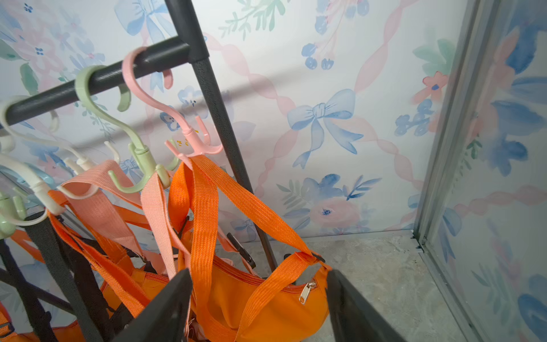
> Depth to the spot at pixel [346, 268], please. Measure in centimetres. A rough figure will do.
About 54 cm
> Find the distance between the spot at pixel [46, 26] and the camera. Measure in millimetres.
About 388 mm
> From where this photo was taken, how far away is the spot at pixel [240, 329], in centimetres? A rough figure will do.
About 28 cm
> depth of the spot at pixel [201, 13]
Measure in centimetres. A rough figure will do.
About 35 cm
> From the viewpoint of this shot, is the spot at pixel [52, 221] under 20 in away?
Yes
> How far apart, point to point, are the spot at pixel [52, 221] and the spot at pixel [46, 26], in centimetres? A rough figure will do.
About 41 cm
